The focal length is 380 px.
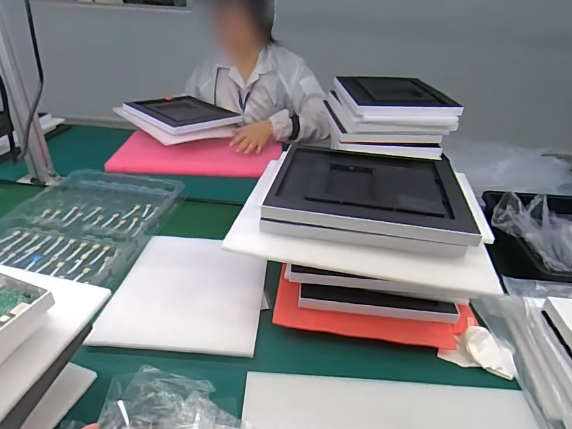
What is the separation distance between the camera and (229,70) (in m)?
1.277

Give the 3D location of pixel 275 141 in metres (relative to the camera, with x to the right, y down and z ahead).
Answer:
(-0.031, -0.225, 1.174)

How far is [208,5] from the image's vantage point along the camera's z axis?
1157 millimetres

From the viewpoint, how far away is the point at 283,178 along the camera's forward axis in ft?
2.014

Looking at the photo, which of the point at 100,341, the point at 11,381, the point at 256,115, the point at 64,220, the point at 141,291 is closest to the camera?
the point at 11,381

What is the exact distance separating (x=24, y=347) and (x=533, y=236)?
2.570 ft

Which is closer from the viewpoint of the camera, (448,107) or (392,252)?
(392,252)

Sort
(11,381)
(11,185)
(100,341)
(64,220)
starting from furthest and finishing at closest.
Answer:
1. (11,185)
2. (64,220)
3. (100,341)
4. (11,381)

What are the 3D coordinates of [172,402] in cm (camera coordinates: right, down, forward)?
(-13.7, 22.7, 46.1)

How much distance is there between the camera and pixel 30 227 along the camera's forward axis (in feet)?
2.588

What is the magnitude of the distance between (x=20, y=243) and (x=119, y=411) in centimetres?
48.4

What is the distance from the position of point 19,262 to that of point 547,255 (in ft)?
3.117

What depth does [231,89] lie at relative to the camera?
4.272 feet

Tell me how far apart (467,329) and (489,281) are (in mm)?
118

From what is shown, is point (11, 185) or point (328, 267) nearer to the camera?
point (328, 267)

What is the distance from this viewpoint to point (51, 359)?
1.271 ft

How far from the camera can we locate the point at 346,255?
1.943 ft

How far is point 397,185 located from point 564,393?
35.1 cm

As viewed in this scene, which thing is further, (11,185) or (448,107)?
(11,185)

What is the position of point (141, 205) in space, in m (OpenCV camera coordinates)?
(-0.335, -0.021, 0.890)

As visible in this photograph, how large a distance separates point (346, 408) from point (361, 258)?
0.690 feet

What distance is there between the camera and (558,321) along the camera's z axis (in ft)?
1.841

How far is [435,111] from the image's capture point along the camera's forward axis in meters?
0.860
